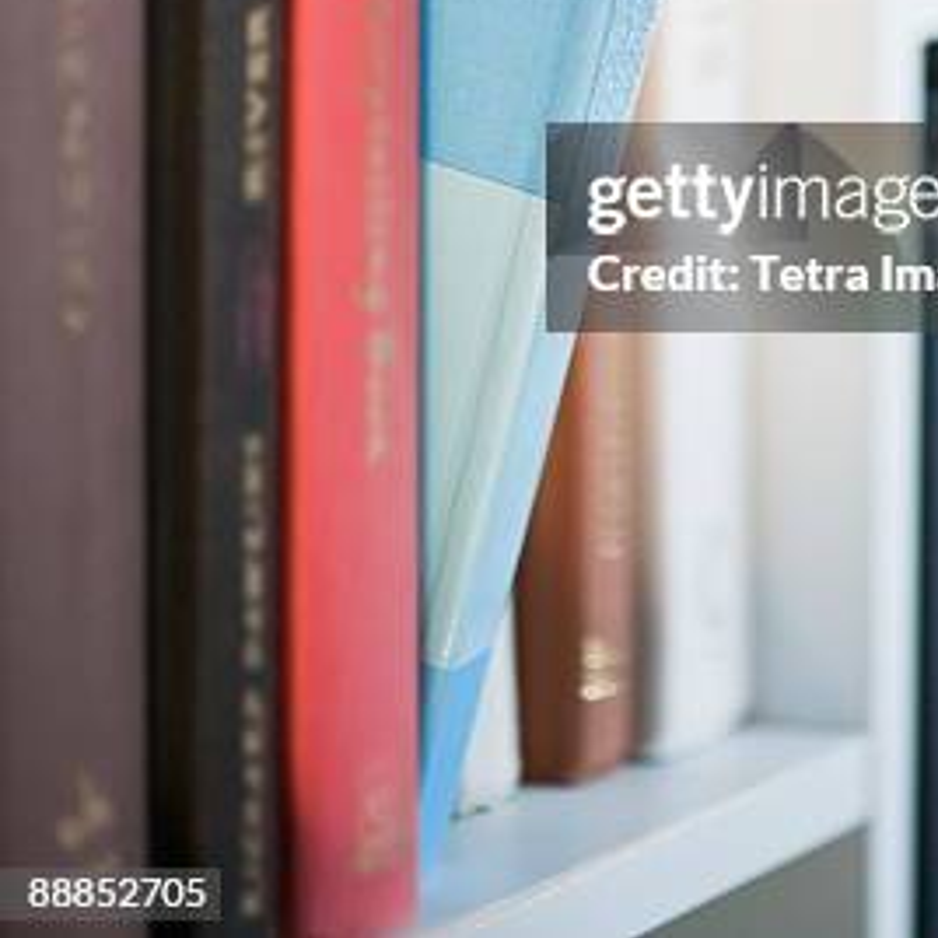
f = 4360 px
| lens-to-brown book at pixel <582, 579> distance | 57.9 centimetres |
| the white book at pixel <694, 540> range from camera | 59.9 centimetres |
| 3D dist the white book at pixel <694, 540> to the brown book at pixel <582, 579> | 2.5 centimetres |
